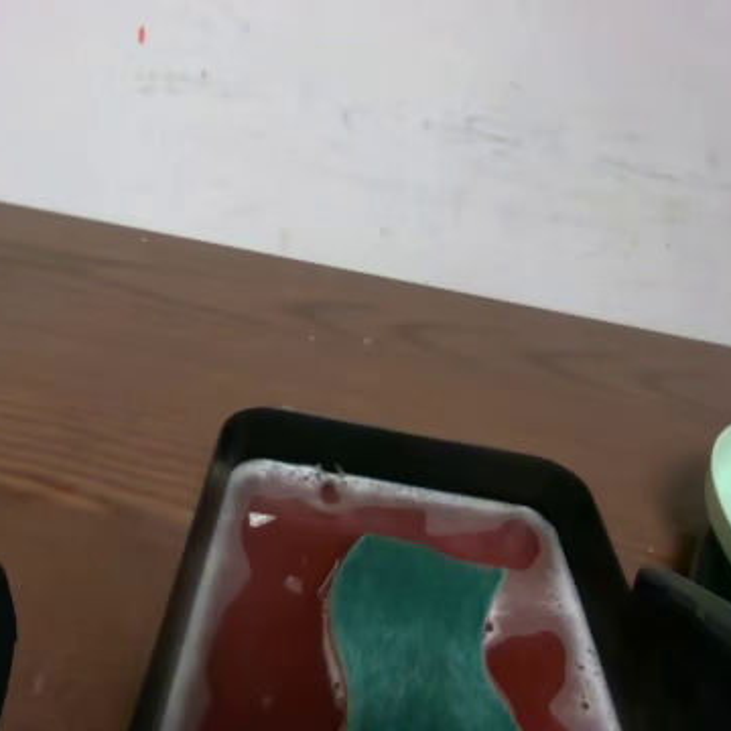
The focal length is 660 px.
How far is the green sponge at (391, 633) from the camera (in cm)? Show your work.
Real size ≈ 6.2 cm
Edges: (329, 633), (484, 633)
Apparent size = 484 - 329 = 155 px
Depth = focal length * real size / apparent size = 660 * 6.2 / 155 = 26.4 cm
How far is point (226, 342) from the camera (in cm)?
47.0
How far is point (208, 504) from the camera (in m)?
0.311
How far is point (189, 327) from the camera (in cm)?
47.8
